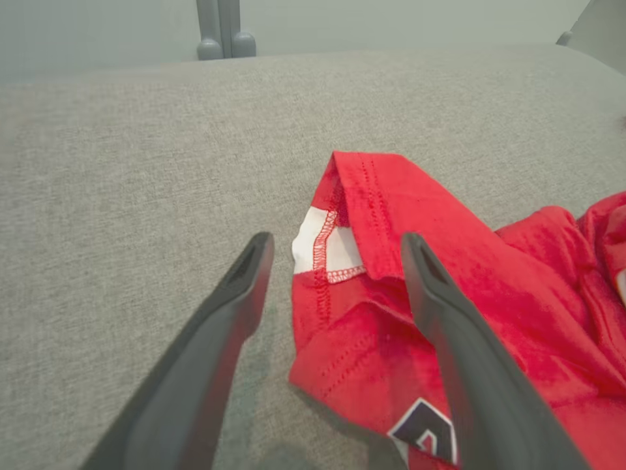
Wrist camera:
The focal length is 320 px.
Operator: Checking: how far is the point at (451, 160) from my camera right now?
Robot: It's 222 mm away.
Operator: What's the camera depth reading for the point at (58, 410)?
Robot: Looks like 121 mm.
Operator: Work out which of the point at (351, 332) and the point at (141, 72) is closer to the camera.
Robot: The point at (351, 332), it seems.
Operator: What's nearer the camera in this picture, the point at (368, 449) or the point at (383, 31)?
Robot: The point at (368, 449) is nearer.
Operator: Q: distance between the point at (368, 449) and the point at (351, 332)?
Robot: 50 mm
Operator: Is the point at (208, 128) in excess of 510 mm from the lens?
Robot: no
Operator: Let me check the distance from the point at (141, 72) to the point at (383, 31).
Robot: I get 574 mm.
